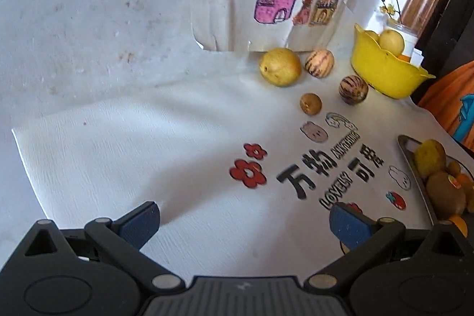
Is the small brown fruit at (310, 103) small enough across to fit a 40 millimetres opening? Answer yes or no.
Yes.
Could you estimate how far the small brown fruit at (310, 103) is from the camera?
318 millimetres.
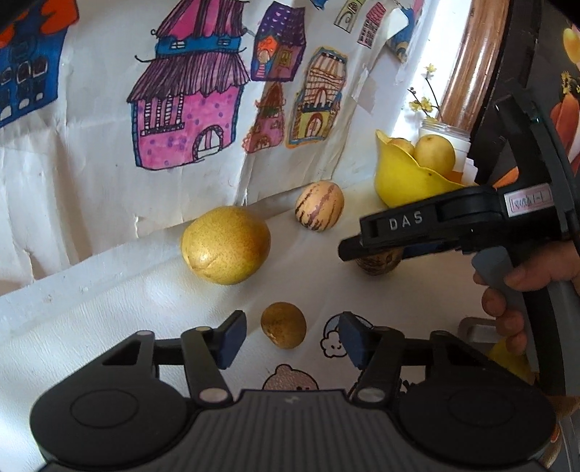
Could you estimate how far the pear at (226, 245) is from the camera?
161 millimetres.
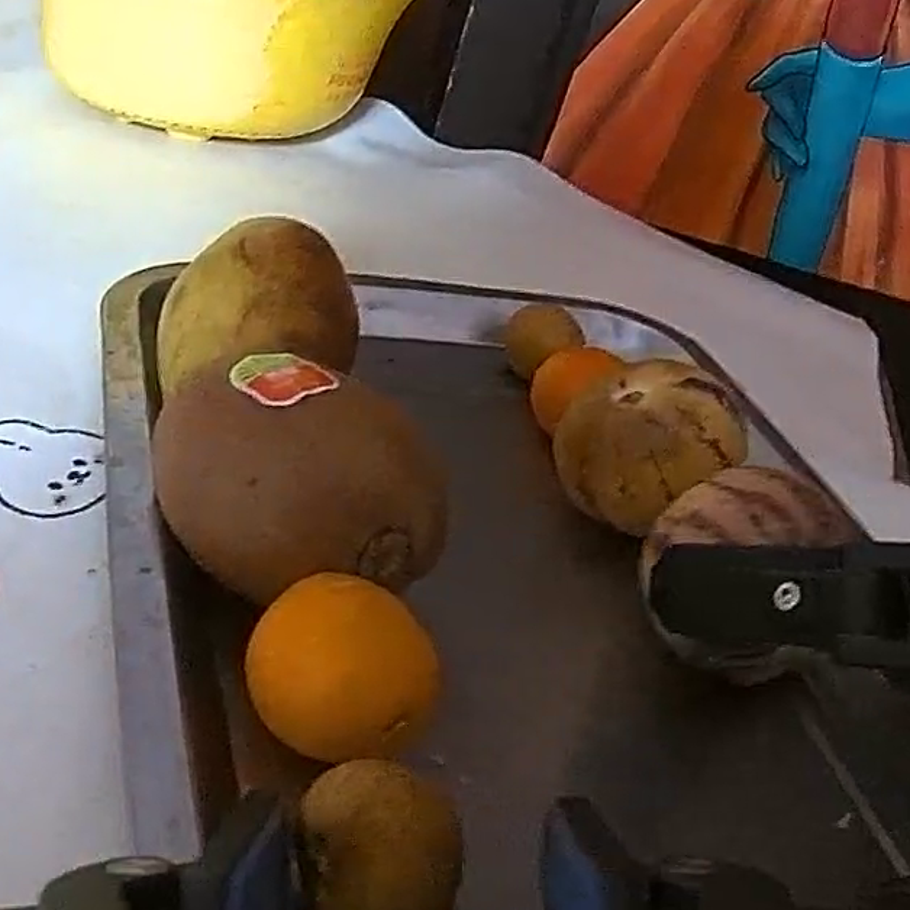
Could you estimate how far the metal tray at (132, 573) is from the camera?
204 millimetres.
